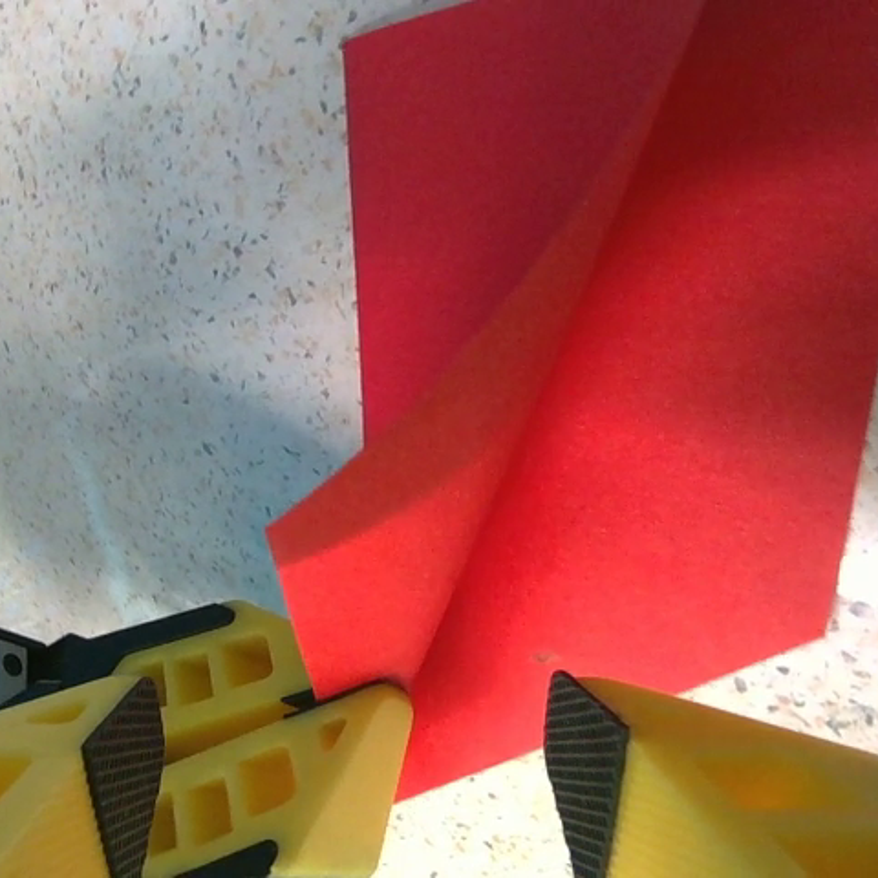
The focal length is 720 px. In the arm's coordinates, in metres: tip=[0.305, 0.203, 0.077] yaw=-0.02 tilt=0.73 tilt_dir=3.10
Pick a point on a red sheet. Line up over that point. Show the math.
Red sheet: at (628, 247)
Where the gripper would land: (584, 515)
Offset right in the picture ≈ 0.001 m
Offset up in the picture ≈ 0.050 m
Picture right, in the arm's axes = (cos(yaw), sin(yaw)) = (cos(-0.02), sin(-0.02)) = (1.000, -0.020)
Picture up, in the arm's axes = (-sin(yaw), cos(yaw)) = (0.020, 1.000)
Move = offset right × picture right + offset up × picture up = 0.001 × (1.000, -0.020) + 0.050 × (0.020, 1.000) = (0.002, 0.050) m
Goal = tip + move = (0.305, 0.203) + (0.002, 0.050) = (0.307, 0.253) m
Length of the move = √(0.002² + 0.050²) = 0.050 m
Already lined up (within 0.02 m)? 0.050 ≥ 0.02, so no
